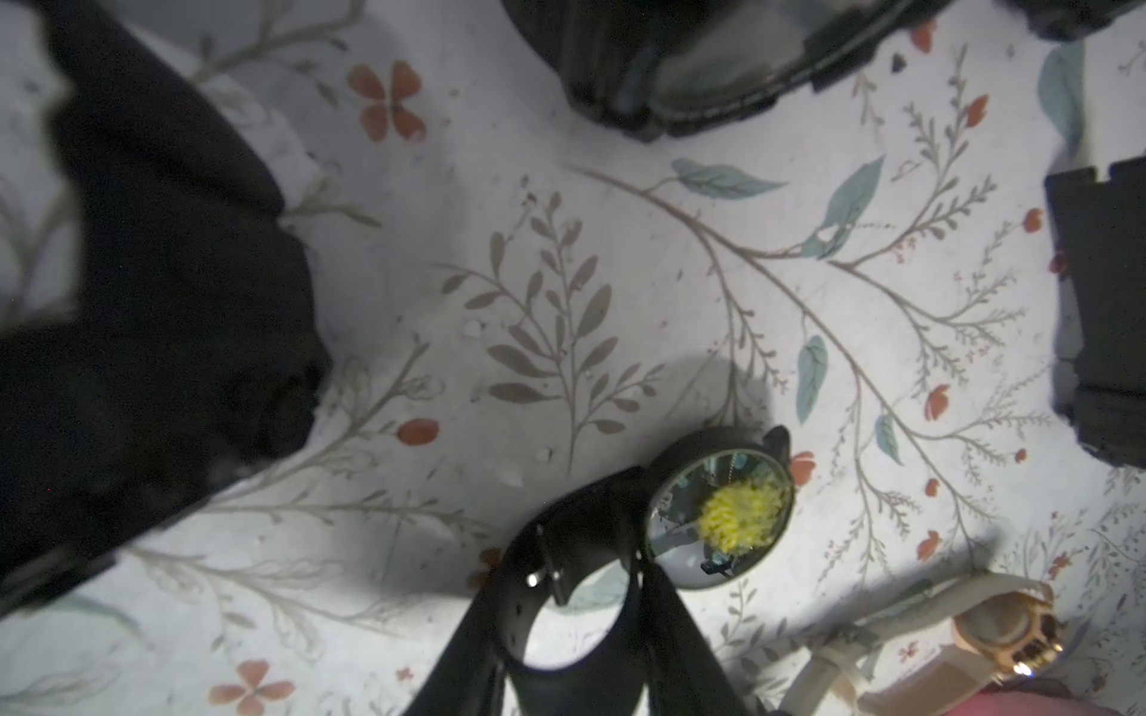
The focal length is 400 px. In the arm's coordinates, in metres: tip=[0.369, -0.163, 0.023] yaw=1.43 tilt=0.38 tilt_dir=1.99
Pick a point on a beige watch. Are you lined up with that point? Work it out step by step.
Beige watch: at (1004, 625)
Going straight down, the gripper lands at: (572, 585)
Gap right in the picture ≈ 0.158 m
Gap up in the picture ≈ -0.051 m
Picture right, in the arm's axes = (cos(yaw), sin(yaw)) = (cos(1.43), sin(1.43)) = (0.140, 0.990)
Picture up, in the arm's axes = (-sin(yaw), cos(yaw)) = (-0.990, 0.140)
Move = gap right × picture right + gap up × picture up = 0.158 × (0.140, 0.990) + (-0.051) × (-0.990, 0.140) = (0.073, 0.149) m
Target = tip + move = (0.369, -0.163) + (0.073, 0.149) = (0.442, -0.014) m
Length of the move = √(0.073² + 0.149²) = 0.166 m
Lined up (within 0.02 m)? 0.166 ≥ 0.02, so no
